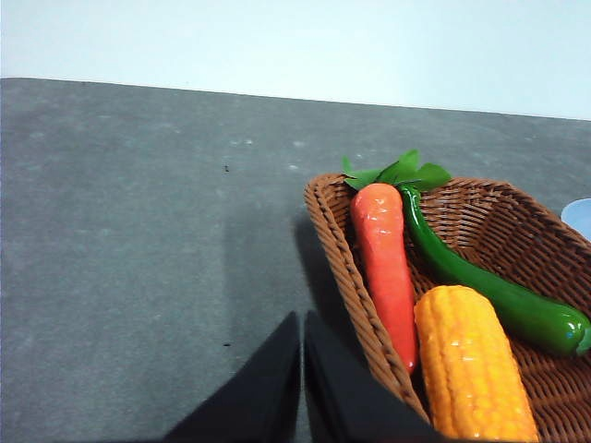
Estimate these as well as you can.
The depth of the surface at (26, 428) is twenty-one centimetres.
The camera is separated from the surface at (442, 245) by thirty-two centimetres.
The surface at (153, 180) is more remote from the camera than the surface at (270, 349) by thirty-three centimetres.
